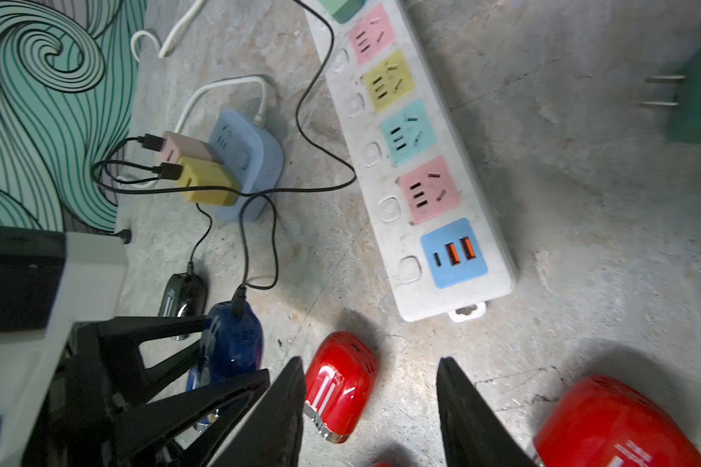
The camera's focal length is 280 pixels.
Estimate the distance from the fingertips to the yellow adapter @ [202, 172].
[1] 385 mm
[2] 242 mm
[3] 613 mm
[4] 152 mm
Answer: 2
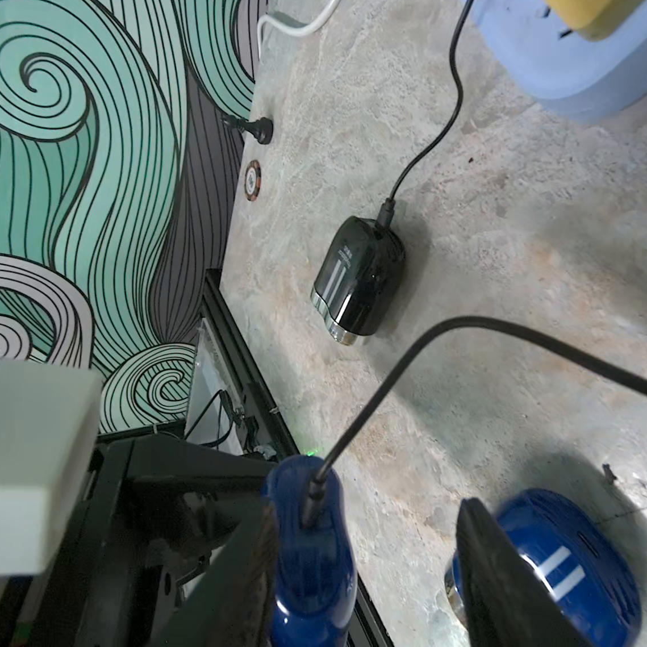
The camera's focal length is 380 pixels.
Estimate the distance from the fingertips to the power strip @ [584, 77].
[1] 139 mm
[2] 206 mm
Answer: 1
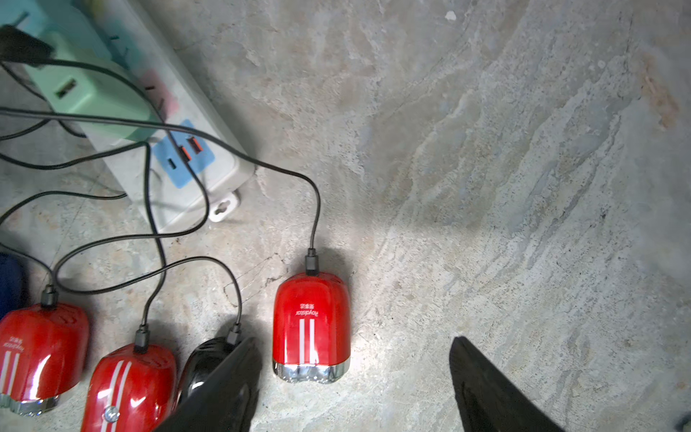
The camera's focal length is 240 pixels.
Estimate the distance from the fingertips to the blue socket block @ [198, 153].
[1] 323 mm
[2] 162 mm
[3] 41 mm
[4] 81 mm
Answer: 2
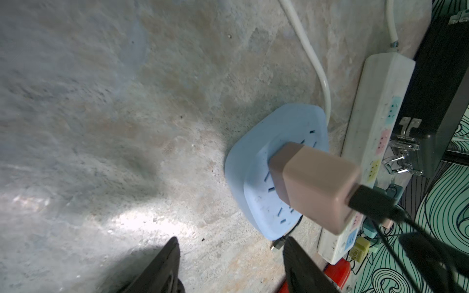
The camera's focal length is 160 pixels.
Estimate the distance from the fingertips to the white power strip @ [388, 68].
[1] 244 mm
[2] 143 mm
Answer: 1
